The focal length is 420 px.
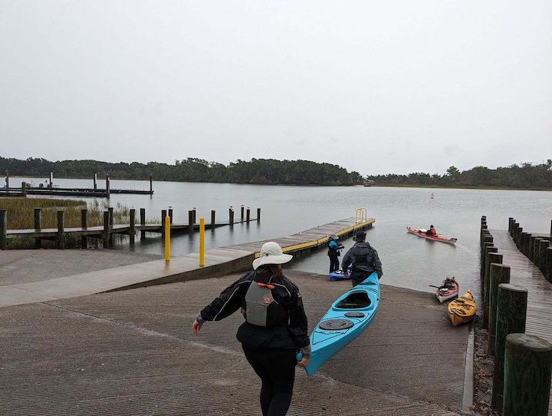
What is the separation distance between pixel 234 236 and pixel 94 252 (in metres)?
19.8

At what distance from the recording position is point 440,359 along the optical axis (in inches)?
244

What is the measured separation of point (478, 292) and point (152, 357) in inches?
564

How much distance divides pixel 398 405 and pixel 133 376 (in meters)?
2.99

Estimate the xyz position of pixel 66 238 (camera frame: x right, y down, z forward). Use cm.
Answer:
(-1022, 148, 2025)

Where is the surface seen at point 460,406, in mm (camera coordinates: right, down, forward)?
(2064, 2219, 4652)

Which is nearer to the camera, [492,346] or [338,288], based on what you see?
[492,346]

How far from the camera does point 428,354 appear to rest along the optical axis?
20.9 ft

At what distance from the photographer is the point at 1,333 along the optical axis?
5828mm

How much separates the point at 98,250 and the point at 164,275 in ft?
22.8

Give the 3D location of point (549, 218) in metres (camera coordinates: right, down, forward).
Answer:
(37.12, 1.41, 56.44)

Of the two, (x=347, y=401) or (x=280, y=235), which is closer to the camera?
(x=347, y=401)

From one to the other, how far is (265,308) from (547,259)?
13.3m

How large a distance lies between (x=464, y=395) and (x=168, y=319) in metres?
4.60

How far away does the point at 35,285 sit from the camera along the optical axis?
28.6ft

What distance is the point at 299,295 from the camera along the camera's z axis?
3.50 metres

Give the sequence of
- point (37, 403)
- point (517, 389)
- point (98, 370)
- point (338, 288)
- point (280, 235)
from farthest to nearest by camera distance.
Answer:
point (280, 235)
point (338, 288)
point (98, 370)
point (37, 403)
point (517, 389)

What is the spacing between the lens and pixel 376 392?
480 centimetres

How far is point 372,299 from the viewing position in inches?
317

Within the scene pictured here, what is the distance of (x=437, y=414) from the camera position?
436 centimetres

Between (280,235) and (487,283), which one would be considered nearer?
(487,283)

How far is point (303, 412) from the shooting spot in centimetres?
420

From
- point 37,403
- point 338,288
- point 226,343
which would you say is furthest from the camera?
point 338,288
